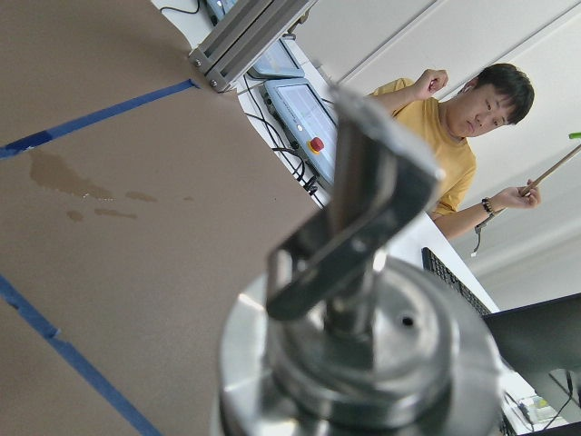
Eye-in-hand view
Prompt: What is the depth value of the point at (523,318)? Round it.
Response: 76 centimeters

Prompt: Checking: how far is the point at (451,394) from my camera right now? Round it.
Response: 14 centimeters

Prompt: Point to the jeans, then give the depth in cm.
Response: Not in view

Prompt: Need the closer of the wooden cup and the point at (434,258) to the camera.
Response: No wooden cup visible

Prompt: what is distance of the yellow shirt to the camera
Round it.
Response: 141 centimeters

